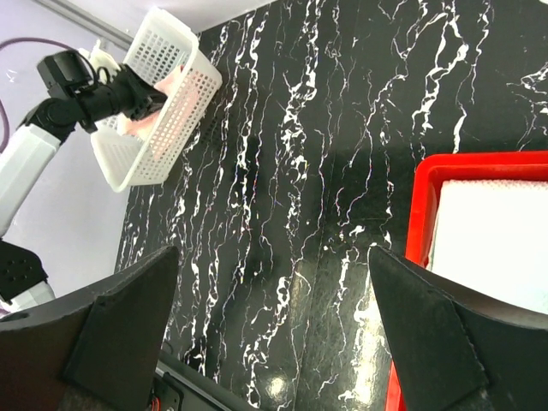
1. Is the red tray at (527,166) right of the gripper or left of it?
right
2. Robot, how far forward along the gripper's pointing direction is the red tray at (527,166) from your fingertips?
125 millimetres
